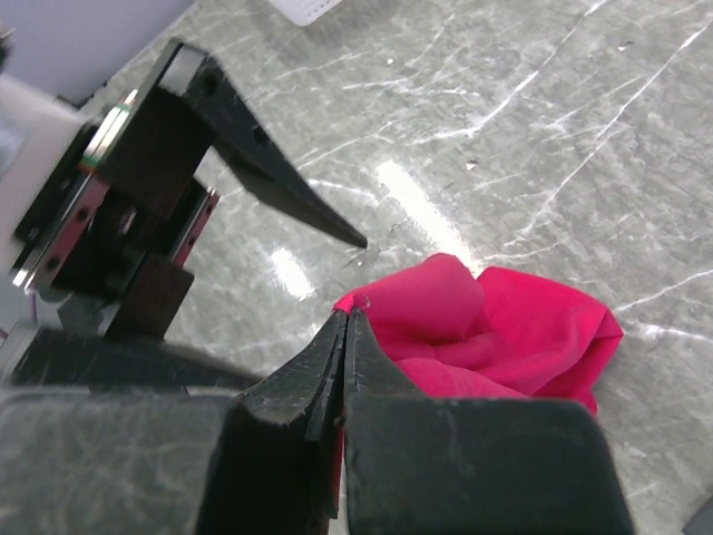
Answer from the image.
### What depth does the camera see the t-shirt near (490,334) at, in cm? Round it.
Roughly 36 centimeters

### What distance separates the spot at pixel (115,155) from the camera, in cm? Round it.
Roughly 16 centimeters

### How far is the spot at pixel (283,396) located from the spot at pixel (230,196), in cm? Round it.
Roughly 52 centimeters

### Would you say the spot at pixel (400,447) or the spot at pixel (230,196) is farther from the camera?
The spot at pixel (230,196)

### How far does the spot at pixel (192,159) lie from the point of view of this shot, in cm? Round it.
Roughly 19 centimeters

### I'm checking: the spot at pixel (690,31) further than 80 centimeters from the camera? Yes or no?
No

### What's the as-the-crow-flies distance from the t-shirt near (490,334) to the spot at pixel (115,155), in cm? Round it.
Roughly 30 centimeters

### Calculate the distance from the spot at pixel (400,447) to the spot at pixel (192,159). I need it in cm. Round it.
Roughly 19 centimeters

